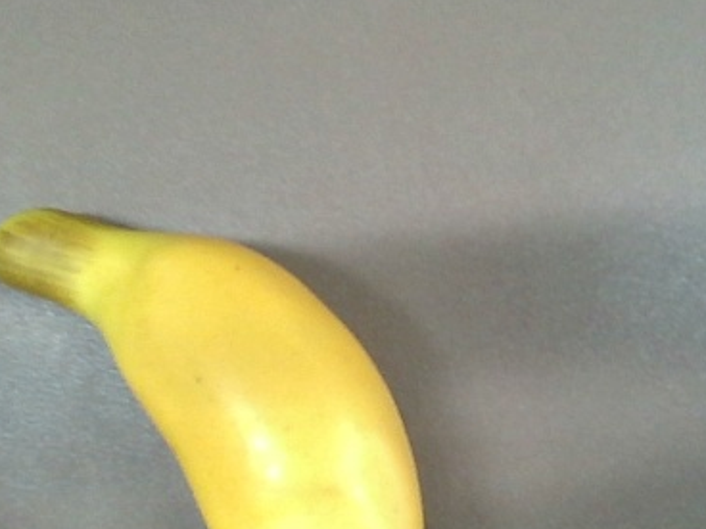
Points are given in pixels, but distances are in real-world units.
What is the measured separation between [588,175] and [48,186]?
0.371 feet

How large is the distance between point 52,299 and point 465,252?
0.274 ft

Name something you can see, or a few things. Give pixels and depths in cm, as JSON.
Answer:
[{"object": "banana", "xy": [275, 447], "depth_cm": 11.8}]

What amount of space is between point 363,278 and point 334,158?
0.026m

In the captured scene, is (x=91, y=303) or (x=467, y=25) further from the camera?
(x=467, y=25)

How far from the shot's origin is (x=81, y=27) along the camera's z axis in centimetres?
16.3

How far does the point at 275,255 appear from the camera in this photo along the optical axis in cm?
15.8

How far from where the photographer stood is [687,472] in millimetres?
150

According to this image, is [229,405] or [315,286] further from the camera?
[315,286]

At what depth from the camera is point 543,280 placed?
0.155 metres

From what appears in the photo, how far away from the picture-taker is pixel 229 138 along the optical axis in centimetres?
16.0

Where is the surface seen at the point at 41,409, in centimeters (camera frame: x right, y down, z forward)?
(-6.6, 3.1, 15.7)

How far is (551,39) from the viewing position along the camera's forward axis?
0.523ft

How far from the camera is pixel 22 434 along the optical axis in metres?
0.156

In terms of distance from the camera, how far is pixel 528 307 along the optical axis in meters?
0.155

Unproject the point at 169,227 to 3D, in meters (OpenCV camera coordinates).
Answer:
(-0.038, -0.008, 0.159)

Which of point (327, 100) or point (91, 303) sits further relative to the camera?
point (327, 100)

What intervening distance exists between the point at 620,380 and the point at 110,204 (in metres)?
0.113
